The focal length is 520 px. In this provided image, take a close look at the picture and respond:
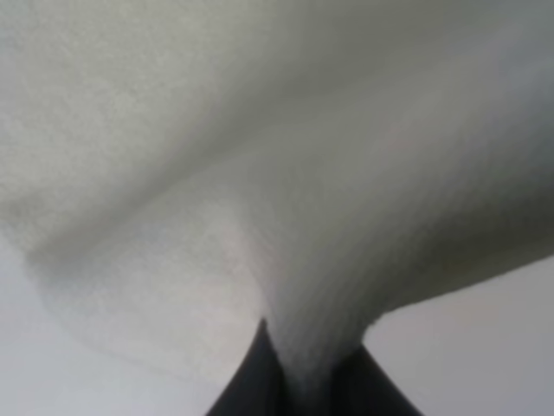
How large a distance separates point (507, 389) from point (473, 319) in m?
0.03

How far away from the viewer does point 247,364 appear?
97 millimetres

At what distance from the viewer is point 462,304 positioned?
20.6 cm

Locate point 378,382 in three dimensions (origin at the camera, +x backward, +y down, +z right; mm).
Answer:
(-91, 30, 17)

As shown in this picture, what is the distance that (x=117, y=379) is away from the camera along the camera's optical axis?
0.22 meters

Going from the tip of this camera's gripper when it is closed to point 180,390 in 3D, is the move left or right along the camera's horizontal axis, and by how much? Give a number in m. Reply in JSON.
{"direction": "left", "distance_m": 0.045}

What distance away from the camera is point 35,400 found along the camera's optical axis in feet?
0.72

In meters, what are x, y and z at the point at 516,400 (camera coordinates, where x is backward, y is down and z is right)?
(-0.213, 0.076, 0.094)

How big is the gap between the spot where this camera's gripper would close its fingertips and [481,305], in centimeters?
11.1

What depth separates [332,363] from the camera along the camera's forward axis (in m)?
0.10

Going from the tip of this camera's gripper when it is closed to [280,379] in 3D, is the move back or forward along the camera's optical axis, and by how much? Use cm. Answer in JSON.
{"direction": "back", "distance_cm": 3.1}

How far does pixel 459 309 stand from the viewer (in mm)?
206

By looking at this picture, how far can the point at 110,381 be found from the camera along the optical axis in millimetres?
216

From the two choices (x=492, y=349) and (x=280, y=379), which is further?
(x=492, y=349)

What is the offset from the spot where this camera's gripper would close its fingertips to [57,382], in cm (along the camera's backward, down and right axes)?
(-9.4, 4.0, -9.5)

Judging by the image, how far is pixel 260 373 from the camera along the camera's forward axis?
0.09 m

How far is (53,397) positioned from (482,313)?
0.18 metres

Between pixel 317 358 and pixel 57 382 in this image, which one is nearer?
pixel 317 358

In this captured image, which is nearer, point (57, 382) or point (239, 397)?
point (239, 397)

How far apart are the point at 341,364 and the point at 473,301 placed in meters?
0.13

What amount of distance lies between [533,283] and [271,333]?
0.447ft

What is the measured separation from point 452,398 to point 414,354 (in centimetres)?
2.5

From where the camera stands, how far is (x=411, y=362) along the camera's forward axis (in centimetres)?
21.0

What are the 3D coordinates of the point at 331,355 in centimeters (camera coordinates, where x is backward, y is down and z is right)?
(-10.0, 2.7, 0.9)

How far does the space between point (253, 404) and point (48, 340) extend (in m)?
0.16
